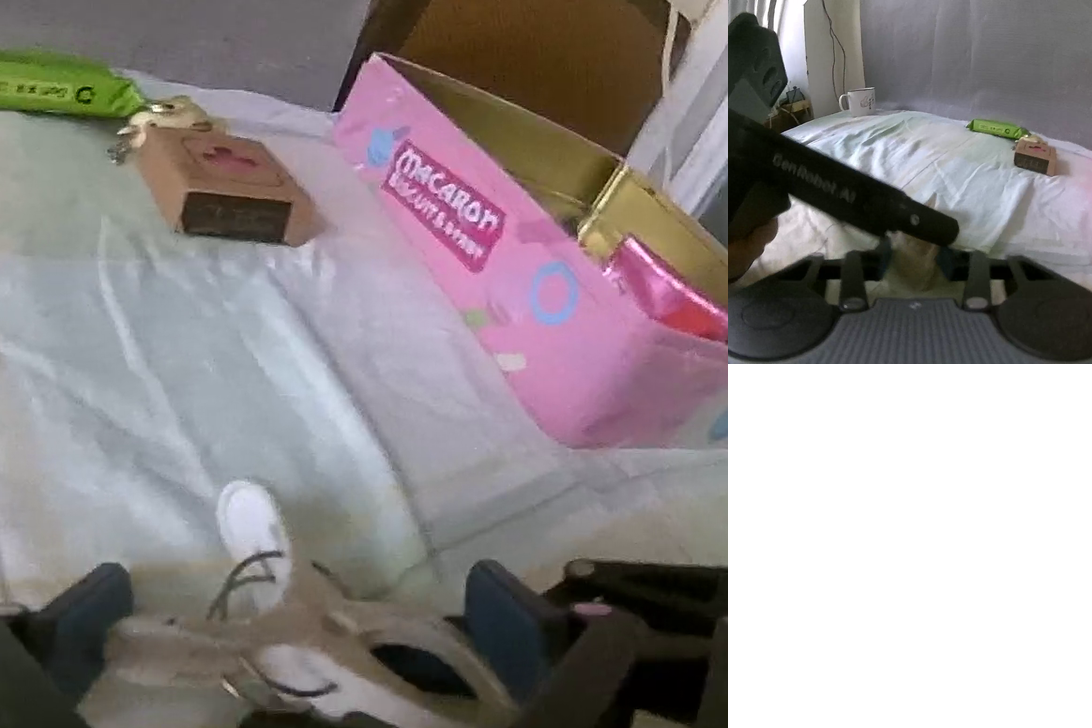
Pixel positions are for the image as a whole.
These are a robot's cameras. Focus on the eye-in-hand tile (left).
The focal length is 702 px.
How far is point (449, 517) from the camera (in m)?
0.218
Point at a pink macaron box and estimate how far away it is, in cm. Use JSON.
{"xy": [575, 277], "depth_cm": 27.8}
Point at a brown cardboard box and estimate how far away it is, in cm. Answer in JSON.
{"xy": [232, 193], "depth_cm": 28.9}
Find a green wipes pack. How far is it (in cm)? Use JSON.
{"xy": [26, 83], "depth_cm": 29.7}
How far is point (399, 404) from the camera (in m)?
0.256
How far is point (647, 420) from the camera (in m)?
0.290
